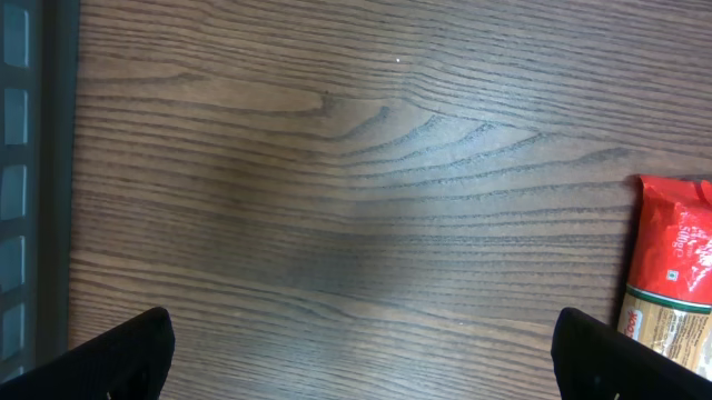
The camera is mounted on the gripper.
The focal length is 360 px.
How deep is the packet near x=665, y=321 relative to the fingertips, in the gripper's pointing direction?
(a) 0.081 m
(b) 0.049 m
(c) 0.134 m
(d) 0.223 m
a
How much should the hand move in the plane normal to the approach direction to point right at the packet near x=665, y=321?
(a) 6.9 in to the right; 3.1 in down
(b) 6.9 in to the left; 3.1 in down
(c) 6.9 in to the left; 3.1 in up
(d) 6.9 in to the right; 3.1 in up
a
